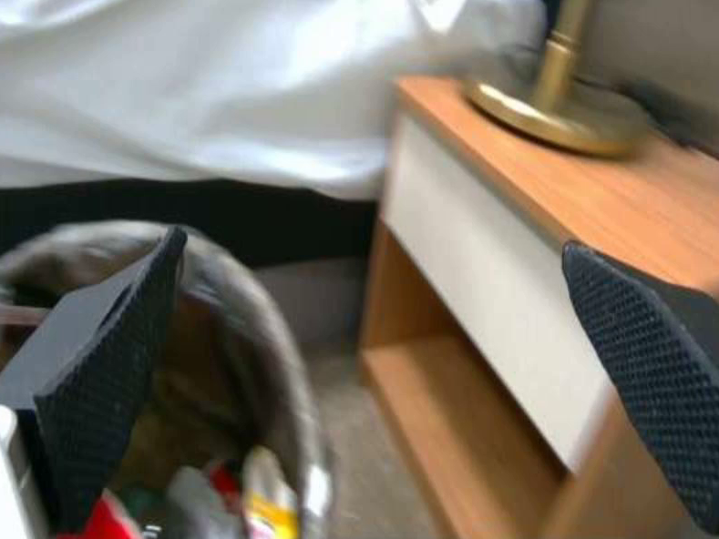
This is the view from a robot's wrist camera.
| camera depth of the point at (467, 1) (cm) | 61.0 |
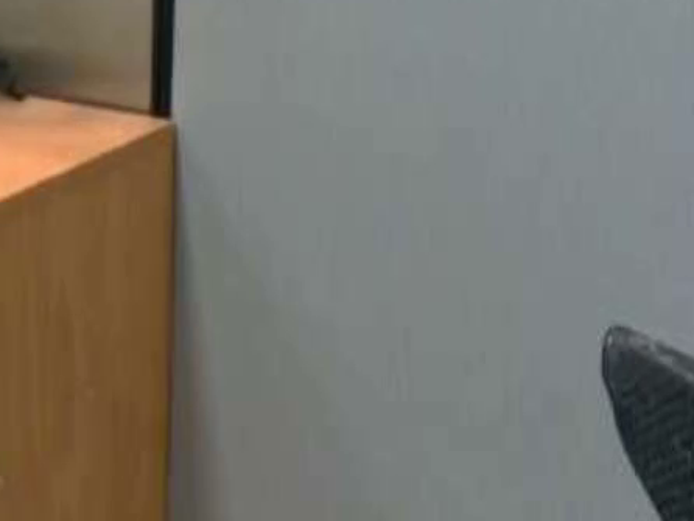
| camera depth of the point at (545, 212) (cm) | 62.7 |
